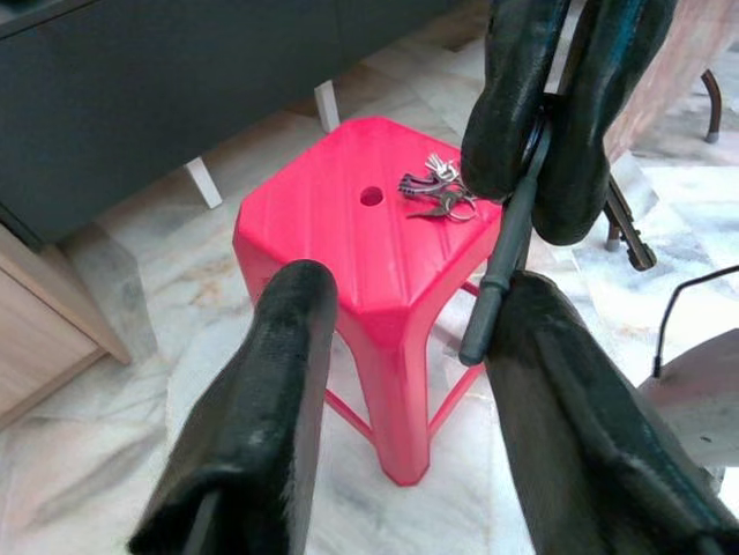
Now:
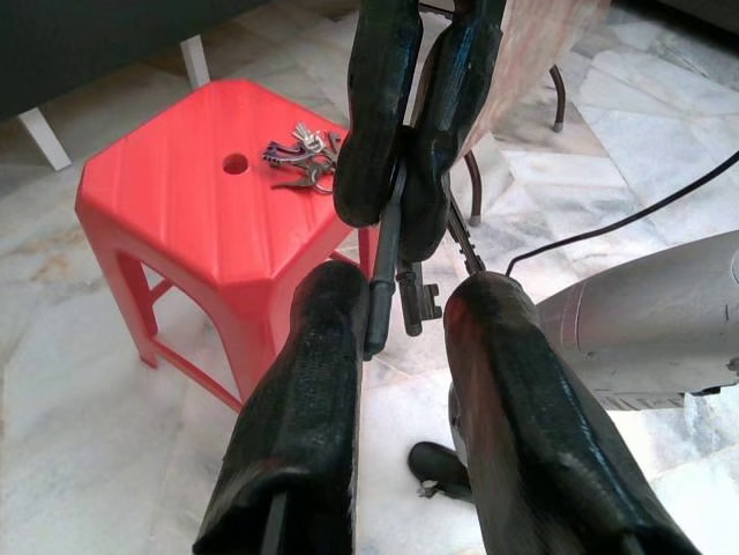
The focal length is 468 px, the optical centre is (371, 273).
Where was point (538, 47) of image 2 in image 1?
[688, 53]
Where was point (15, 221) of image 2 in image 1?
[179, 253]
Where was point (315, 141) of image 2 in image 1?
[448, 170]
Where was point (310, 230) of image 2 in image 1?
[444, 259]
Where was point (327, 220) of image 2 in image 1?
[461, 248]
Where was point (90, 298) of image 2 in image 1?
[235, 321]
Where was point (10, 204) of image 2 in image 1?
[175, 238]
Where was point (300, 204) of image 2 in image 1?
[435, 233]
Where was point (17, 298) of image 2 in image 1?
[179, 321]
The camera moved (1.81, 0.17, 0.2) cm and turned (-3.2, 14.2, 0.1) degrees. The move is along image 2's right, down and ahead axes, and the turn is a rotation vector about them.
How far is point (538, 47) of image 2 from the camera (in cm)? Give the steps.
In image 1: (688, 53)
Lens distortion: small
With the camera's turn undone = (688, 53) rotated by (3.2, -14.2, -0.1) degrees = (546, 49)
Disparity in x = 546 - 538 = 8 px, too small to triangulate
Depth ~ 87.8 cm
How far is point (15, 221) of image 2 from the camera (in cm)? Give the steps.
In image 1: (179, 253)
Lens distortion: small
With the camera's turn undone = (179, 253) rotated by (3.2, -14.2, -0.1) degrees = (23, 222)
Disparity in x = 23 - 15 = 8 px, too small to triangulate
Depth ~ 99.3 cm
